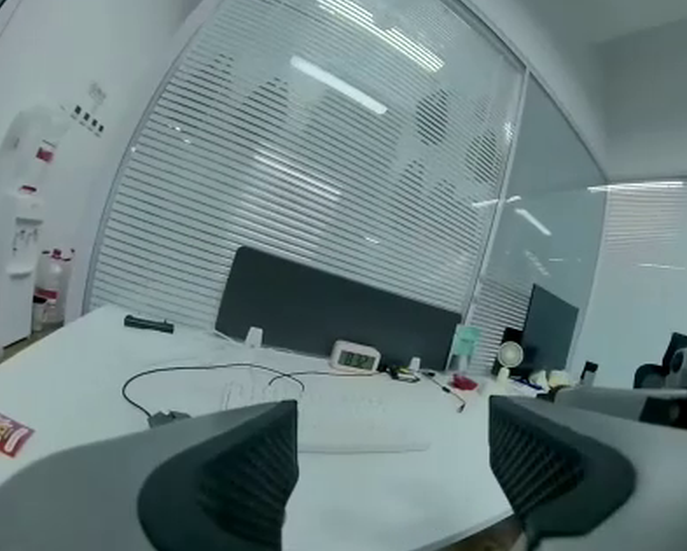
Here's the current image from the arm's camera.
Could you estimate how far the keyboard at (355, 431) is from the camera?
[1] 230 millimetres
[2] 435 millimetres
[2]
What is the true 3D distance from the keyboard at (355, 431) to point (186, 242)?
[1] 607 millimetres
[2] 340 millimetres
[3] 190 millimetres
[1]
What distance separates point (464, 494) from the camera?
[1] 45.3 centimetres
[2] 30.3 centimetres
[2]
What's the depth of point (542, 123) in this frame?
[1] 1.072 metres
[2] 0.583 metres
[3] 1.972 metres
[1]
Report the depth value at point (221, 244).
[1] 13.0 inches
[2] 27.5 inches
[2]
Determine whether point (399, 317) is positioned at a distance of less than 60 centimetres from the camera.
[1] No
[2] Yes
[1]
